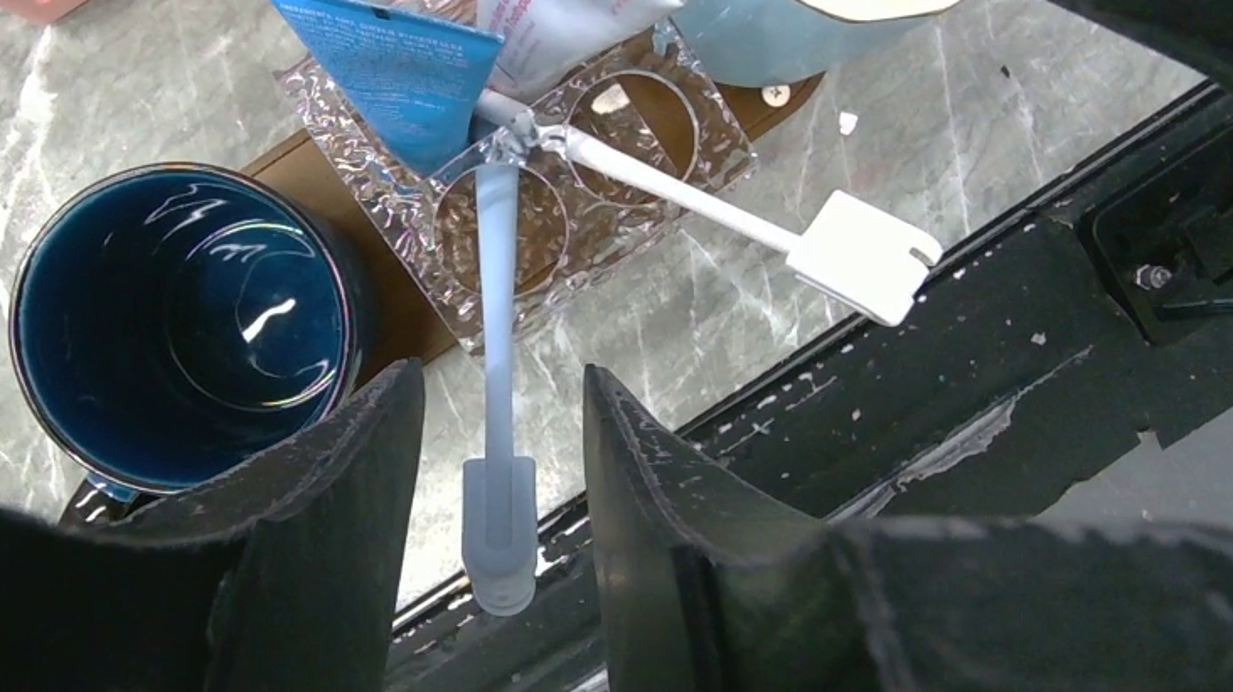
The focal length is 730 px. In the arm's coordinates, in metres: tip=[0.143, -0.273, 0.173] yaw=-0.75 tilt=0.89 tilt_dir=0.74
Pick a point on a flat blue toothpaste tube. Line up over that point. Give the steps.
Flat blue toothpaste tube: at (383, 63)
Where the gripper would land: (489, 357)
Gap right in the image ≈ -0.026 m
Gap up in the image ≈ 0.066 m
Image right, in the arm's axes = (cos(yaw), sin(yaw)) = (cos(-0.75), sin(-0.75)) = (0.732, -0.682)
Image up, in the arm's axes = (-sin(yaw), cos(yaw)) = (0.682, 0.732)
Move = gap right × image right + gap up × image up = -0.026 × (0.732, -0.682) + 0.066 × (0.682, 0.732) = (0.026, 0.066) m
Target = tip + move = (0.143, -0.273) + (0.026, 0.066) = (0.169, -0.207) m
Distance to move = √(0.026² + 0.066²) = 0.071 m
Lined up before the move (within 0.02 m)? 0.071 ≥ 0.02, so no
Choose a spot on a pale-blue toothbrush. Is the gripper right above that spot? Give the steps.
Pale-blue toothbrush: at (499, 308)
Where the gripper would land: (489, 357)
Gap right in the image ≈ 0.002 m
Gap up in the image ≈ 0.014 m
Image right, in the arm's axes = (cos(yaw), sin(yaw)) = (cos(-0.75), sin(-0.75)) = (0.732, -0.682)
Image up, in the arm's axes = (-sin(yaw), cos(yaw)) = (0.682, 0.732)
Move = gap right × image right + gap up × image up = 0.002 × (0.732, -0.682) + 0.014 × (0.682, 0.732) = (0.011, 0.009) m
Target = tip + move = (0.143, -0.273) + (0.011, 0.009) = (0.154, -0.264) m
Distance to move = √(0.011² + 0.009²) = 0.014 m
Lined up (within 0.02 m)? 0.014 < 0.02, so yes
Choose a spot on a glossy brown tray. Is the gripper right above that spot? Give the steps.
Glossy brown tray: at (394, 315)
Where the gripper would land: (489, 357)
Gap right in the image ≈ -0.033 m
Gap up in the image ≈ 0.009 m
Image right, in the arm's axes = (cos(yaw), sin(yaw)) = (cos(-0.75), sin(-0.75)) = (0.732, -0.682)
Image up, in the arm's axes = (-sin(yaw), cos(yaw)) = (0.682, 0.732)
Move = gap right × image right + gap up × image up = -0.033 × (0.732, -0.682) + 0.009 × (0.682, 0.732) = (-0.018, 0.029) m
Target = tip + move = (0.143, -0.273) + (-0.018, 0.029) = (0.125, -0.244) m
Distance to move = √((-0.018)² + 0.029²) = 0.034 m
Lined up (within 0.02 m)? 0.034 ≥ 0.02, so no
